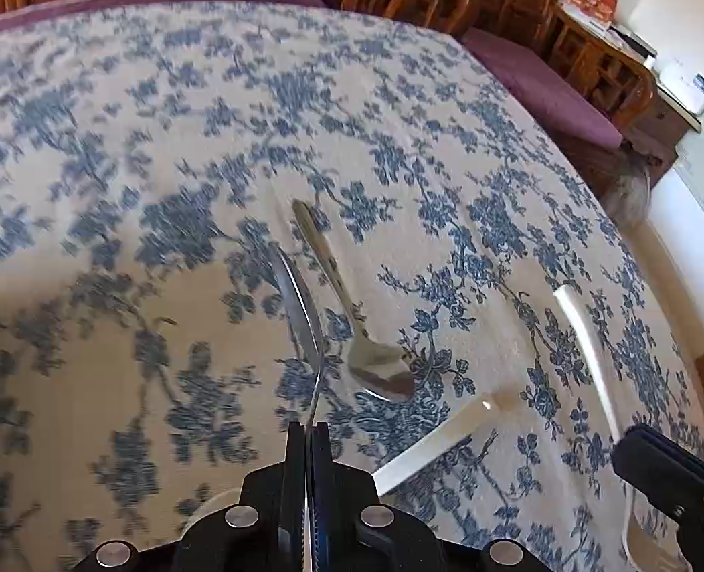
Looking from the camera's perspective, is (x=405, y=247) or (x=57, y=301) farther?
(x=405, y=247)

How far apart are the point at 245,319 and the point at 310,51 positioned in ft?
1.174

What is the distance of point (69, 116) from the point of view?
0.858 ft

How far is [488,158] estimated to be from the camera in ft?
1.220

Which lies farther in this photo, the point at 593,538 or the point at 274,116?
the point at 274,116

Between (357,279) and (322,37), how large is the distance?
0.381 metres

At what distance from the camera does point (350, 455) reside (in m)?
0.179

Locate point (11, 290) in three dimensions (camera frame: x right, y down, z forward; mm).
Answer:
(-187, -3, 171)

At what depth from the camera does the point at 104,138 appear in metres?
0.254

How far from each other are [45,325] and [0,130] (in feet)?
0.727

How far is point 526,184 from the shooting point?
367 mm

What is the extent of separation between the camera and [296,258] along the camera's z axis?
235 mm

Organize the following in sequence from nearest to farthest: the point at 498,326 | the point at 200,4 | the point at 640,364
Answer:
the point at 498,326 → the point at 640,364 → the point at 200,4

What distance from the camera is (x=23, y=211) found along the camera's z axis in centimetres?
20.1

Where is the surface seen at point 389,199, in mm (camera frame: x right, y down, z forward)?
(27, -62, 289)

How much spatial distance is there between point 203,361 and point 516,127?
444mm

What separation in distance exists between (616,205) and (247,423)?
1.754m

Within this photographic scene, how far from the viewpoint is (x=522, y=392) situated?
0.228m

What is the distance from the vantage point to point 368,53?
17.79 inches

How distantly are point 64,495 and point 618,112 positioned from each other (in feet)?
4.786

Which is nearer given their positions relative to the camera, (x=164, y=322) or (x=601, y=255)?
(x=164, y=322)

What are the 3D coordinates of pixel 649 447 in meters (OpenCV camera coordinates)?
(0.118, 0.057, 0.120)

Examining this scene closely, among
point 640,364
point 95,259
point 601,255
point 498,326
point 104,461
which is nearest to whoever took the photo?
point 104,461
